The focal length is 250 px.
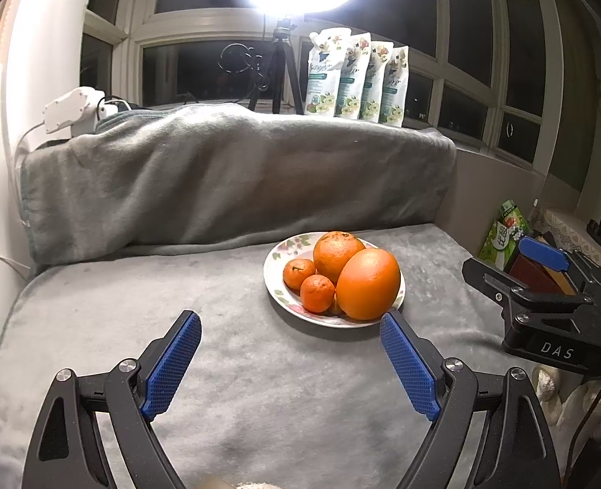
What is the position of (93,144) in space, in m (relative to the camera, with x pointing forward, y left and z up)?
(0.229, 0.273, 0.133)

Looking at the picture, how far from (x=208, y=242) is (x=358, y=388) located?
1.003ft

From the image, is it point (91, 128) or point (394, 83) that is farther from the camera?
point (394, 83)

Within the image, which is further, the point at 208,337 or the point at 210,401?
the point at 208,337

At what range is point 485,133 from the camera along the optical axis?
142.1 centimetres

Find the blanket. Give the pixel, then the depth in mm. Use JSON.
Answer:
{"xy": [214, 341], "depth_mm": 241}

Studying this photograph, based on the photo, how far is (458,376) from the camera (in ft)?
0.21

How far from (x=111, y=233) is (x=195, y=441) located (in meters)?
0.30

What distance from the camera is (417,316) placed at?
11.32 inches

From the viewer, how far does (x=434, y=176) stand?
456 mm

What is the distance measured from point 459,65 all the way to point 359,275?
68.84 inches

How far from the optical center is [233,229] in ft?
1.27

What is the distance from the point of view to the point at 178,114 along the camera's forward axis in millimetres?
287

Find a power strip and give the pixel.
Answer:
[71, 109]

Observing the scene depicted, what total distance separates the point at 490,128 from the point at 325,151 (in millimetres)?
1919

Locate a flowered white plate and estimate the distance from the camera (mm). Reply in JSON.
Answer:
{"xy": [292, 245], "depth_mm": 359}

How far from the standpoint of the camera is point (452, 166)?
1.478 ft

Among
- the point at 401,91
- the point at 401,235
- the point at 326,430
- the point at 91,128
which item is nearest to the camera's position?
the point at 326,430

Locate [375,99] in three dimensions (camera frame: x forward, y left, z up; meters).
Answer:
(0.512, -0.183, 0.346)

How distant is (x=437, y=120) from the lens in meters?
1.24
